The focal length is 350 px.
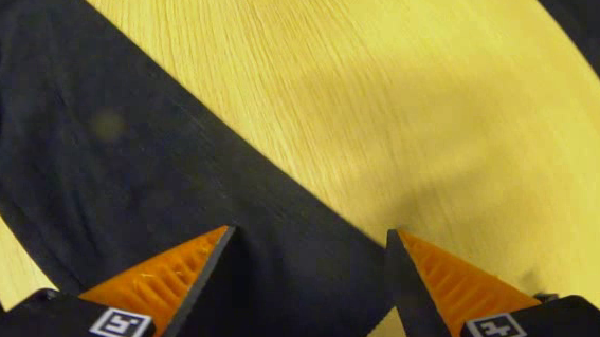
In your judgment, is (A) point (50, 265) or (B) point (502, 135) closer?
(A) point (50, 265)

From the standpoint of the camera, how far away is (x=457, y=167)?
0.600 ft

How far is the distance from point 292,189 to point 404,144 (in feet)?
0.221

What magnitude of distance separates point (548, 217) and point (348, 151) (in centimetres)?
13.9

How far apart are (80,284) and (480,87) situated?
26.9 cm

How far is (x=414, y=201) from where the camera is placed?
0.571ft

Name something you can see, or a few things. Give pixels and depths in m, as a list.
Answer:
- pale yellow wooden tabletop [379, 67]: 0.199 m

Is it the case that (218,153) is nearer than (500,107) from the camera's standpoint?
Yes

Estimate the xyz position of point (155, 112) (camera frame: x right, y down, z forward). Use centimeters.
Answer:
(-7.9, -3.3, 17.7)

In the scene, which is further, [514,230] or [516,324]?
[514,230]

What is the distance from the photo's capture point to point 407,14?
217mm

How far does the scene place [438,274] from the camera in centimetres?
11.0

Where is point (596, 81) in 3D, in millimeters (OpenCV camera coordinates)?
(268, -79, 221)

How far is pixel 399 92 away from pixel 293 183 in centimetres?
8.8

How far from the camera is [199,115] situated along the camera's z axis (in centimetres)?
17.9

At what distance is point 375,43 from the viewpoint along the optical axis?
0.672ft

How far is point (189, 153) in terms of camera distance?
17.1 cm

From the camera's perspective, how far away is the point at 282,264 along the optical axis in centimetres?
15.6
